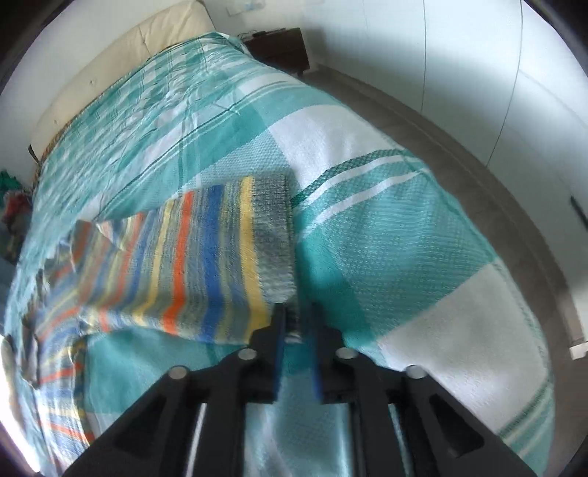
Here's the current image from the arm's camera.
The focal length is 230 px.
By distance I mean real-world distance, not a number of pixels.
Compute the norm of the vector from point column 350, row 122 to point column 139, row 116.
~73.4 cm

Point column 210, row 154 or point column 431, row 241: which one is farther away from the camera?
point column 210, row 154

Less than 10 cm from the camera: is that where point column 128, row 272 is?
no

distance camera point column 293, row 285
~11.7 cm

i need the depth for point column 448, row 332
~7.9 cm

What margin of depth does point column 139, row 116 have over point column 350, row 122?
~35.0 cm

